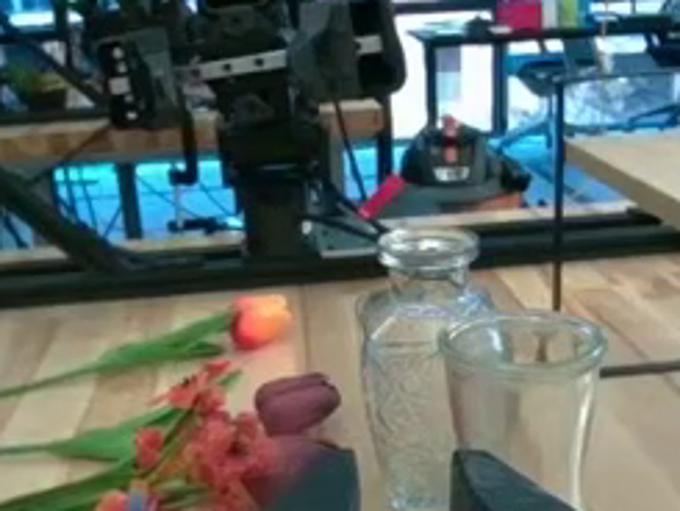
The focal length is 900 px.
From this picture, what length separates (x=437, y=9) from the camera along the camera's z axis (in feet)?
15.464

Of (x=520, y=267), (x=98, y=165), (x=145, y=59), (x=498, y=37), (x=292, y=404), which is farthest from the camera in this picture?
(x=498, y=37)

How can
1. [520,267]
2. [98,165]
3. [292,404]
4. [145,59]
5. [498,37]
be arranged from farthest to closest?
[498,37], [98,165], [520,267], [145,59], [292,404]

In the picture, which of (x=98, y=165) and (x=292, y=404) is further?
(x=98, y=165)

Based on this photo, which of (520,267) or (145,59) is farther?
(520,267)

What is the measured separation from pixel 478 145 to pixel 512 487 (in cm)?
297.7

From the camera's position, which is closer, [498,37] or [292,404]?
[292,404]

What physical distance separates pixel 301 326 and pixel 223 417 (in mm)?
255

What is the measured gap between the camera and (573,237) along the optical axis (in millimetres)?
788

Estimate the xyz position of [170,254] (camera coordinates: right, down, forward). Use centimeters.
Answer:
(-14.7, 0.0, 79.1)

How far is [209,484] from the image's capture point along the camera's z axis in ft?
1.268

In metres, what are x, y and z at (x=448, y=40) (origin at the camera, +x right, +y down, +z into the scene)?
(0.523, -1.022, 4.453)

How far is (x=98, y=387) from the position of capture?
0.579 meters

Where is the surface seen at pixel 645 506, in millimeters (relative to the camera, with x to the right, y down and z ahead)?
(142, 117, 409)

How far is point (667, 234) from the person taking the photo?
0.779 m

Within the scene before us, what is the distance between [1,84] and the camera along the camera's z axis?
6.514 ft

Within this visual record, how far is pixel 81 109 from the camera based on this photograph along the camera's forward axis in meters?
1.827

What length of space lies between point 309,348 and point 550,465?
0.384m

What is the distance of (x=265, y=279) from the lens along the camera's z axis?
29.74 inches

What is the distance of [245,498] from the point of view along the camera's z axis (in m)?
0.393

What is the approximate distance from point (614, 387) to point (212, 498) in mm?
268

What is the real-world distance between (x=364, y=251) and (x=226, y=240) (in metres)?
0.140

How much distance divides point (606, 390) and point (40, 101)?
1597mm
